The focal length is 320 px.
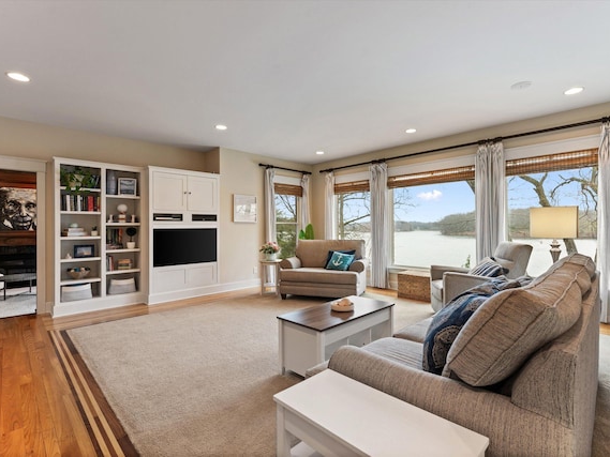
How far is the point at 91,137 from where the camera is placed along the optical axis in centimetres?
485

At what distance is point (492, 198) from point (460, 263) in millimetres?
1172

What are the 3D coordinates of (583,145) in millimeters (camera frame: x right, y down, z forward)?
(3398, -1018, 3787)

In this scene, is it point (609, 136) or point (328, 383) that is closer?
point (328, 383)

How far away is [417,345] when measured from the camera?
6.10ft

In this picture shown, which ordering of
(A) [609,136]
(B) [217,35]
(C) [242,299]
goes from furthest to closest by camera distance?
(C) [242,299] > (A) [609,136] > (B) [217,35]

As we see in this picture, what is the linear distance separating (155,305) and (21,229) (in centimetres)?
400

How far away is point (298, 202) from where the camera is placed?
23.0 feet

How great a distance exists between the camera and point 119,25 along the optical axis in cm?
229

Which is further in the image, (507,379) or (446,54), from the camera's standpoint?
(446,54)

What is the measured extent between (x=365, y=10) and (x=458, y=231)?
3944 millimetres

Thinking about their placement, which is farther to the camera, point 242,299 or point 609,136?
point 242,299

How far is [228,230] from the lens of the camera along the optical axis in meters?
5.88

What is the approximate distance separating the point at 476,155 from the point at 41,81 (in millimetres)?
5311

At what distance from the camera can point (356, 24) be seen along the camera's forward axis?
224 cm

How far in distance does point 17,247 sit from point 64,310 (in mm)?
3410

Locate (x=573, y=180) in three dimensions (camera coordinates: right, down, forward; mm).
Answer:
(3422, -615, 3970)

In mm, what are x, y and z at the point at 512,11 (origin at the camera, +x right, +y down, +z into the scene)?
(1388, -1451, 2086)

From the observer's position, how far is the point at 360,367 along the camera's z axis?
127 cm

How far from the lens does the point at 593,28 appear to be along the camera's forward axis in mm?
2264

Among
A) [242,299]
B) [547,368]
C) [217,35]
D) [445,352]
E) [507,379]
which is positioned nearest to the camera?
[547,368]

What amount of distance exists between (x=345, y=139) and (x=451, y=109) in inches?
69.8

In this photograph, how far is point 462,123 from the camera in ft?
14.4
